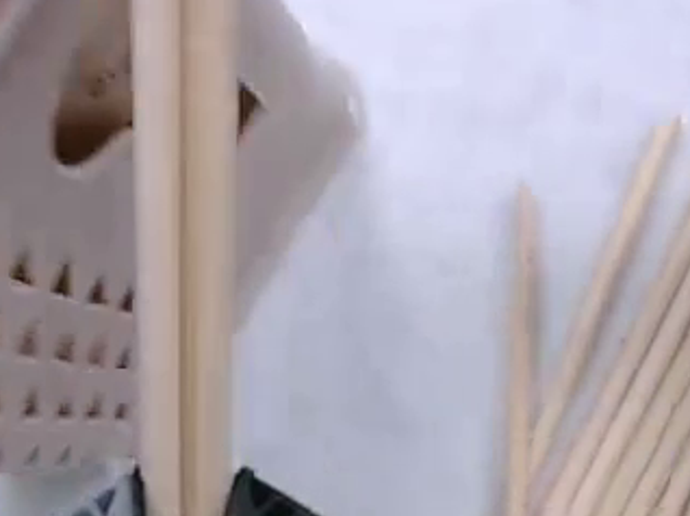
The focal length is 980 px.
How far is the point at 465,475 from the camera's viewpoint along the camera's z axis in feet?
0.872

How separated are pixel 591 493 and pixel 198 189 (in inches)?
6.93

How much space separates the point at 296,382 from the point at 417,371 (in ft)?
0.111

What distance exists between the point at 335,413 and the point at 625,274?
0.271 feet

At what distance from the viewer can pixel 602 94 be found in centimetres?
26.7

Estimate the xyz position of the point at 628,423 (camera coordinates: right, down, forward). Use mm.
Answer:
(70, 42, 260)

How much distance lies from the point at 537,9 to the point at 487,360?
0.302ft

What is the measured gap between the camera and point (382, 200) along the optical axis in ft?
0.909

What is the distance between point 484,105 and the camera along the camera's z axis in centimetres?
27.3

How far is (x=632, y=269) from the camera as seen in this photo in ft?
0.863

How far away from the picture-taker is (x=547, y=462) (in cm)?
26.2

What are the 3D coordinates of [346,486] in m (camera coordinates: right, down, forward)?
(0.001, 0.063, 0.272)

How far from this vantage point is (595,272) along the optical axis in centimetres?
26.4

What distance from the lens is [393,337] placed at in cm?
27.3
